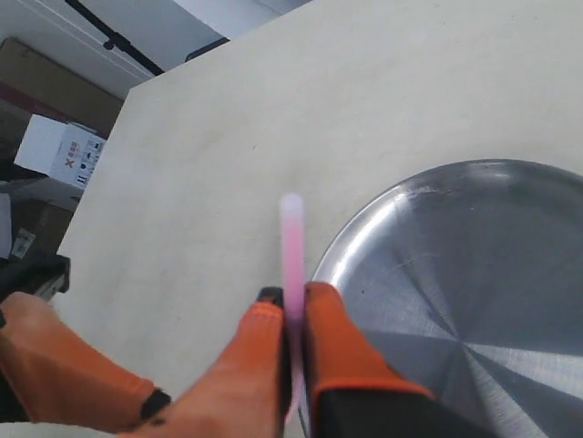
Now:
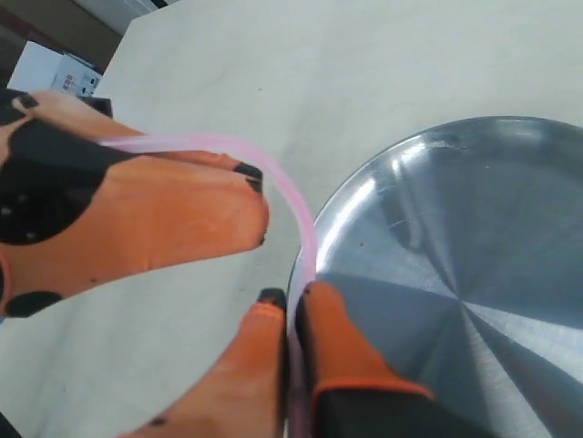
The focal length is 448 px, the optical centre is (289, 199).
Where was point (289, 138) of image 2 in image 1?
[284, 191]
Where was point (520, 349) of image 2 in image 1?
[524, 387]
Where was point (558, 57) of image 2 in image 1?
[526, 100]
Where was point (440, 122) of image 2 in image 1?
[424, 168]
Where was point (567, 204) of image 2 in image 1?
[551, 240]
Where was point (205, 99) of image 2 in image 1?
[201, 158]
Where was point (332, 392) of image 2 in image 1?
on the gripper
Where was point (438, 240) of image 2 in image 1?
[434, 283]
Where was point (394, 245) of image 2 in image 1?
[394, 291]
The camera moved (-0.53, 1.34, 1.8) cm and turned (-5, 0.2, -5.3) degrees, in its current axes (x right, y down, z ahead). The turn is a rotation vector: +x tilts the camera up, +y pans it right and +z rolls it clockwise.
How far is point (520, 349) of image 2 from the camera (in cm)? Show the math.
In image 1: (524, 387)
Lens distortion: small
With the camera's turn undone = (524, 387) rotated by (5, -0.2, 5.3) degrees = (498, 362)
Disparity in x = 498 - 520 = -22 px
Pixels from centre = 498 - 289 = 209 px
Depth = (focal length * move right - pixels from centre * move ahead) / disparity = (448 * (-0.53) - 209 * 1.8) / (-22) = (-237.44 - 376.2) / (-22) = -613.64 / (-22) = 27.9 cm
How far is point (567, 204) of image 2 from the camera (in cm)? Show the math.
In image 1: (551, 240)
Lens distortion: small
With the camera's turn undone = (551, 240) rotated by (5, -0.2, 5.3) degrees = (544, 225)
Disparity in x = 544 - 567 = -23 px
Pixels from centre = 544 - 289 = 255 px
Depth = (focal length * move right - pixels from centre * move ahead) / disparity = (448 * (-0.53) - 255 * 1.8) / (-23) = (-237.44 - 459) / (-23) = -696.44 / (-23) = 30.3 cm
